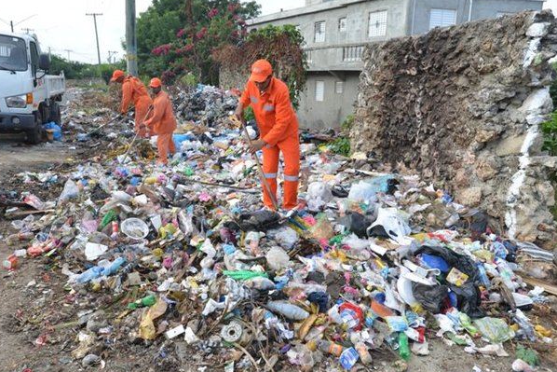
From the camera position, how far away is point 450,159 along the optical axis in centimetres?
535

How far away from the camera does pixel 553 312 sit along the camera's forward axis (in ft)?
11.4

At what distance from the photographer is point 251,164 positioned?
6.87 meters

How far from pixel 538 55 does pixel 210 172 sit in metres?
4.70

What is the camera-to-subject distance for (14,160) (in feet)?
25.9

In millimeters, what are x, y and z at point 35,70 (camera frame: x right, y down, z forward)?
(-4818, -2293, 8621)

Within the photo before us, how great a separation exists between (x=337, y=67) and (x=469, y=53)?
419 inches

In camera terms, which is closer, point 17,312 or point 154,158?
point 17,312

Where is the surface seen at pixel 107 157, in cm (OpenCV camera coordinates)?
(-320, -54, 815)

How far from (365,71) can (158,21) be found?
21505 millimetres

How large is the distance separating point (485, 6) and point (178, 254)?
1519 cm

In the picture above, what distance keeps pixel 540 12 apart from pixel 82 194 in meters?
5.44

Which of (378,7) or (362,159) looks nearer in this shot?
(362,159)

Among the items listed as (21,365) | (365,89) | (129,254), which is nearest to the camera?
(21,365)

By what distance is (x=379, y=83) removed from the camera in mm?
6872

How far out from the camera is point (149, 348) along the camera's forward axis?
292 centimetres

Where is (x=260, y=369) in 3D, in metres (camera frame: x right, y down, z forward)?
(-0.11, 1.16, 2.75)

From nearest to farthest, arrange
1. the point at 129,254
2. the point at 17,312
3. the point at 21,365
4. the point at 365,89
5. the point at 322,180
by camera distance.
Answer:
the point at 21,365, the point at 17,312, the point at 129,254, the point at 322,180, the point at 365,89

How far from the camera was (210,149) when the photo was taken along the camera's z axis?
8621 mm

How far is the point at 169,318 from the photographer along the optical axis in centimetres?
318

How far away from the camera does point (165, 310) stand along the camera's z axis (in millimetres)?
3199

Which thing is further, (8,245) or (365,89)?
(365,89)

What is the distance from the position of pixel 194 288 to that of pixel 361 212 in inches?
84.8
